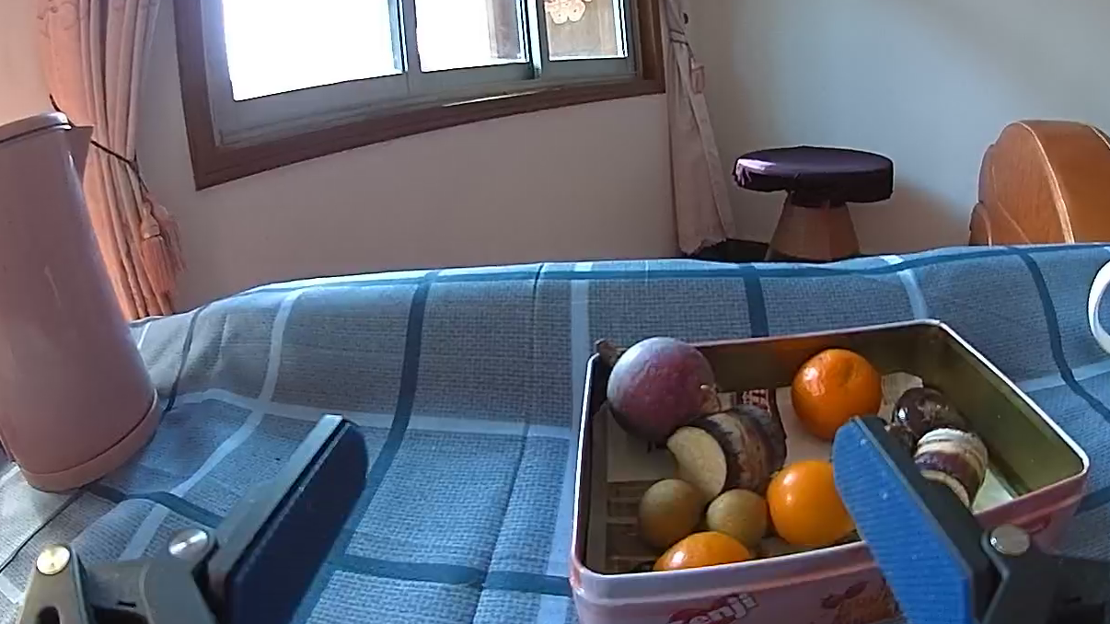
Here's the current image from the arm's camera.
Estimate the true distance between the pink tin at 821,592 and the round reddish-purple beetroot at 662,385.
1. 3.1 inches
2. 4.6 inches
2.
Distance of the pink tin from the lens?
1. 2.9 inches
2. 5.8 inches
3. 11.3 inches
2.
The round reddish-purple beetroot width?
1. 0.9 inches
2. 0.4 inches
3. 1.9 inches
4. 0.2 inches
3.
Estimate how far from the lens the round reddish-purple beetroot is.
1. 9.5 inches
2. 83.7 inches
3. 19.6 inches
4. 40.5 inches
1.
